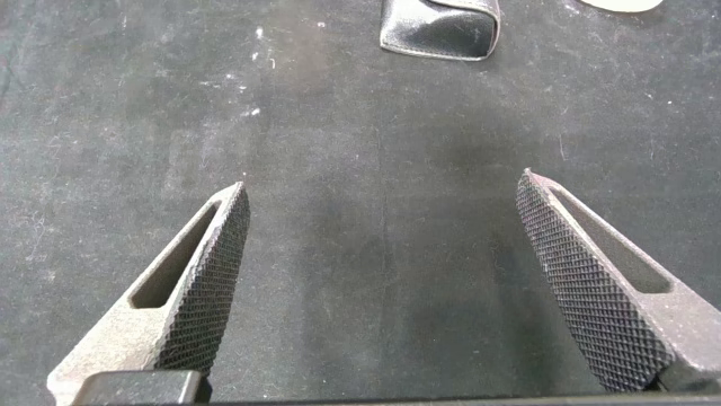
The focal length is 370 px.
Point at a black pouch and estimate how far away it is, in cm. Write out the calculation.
Pixel: (441, 27)
Edge pixels: (380, 31), (499, 31)
Size in the image = 499 − 380 = 119 px
Physical size ≈ 7.9 cm
Depth = focal length × physical size ÷ size in the image = 370 × 7.9 ÷ 119 = 24.6 cm
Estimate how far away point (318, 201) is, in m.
0.204
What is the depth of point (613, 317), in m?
0.080
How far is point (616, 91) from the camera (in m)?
0.225
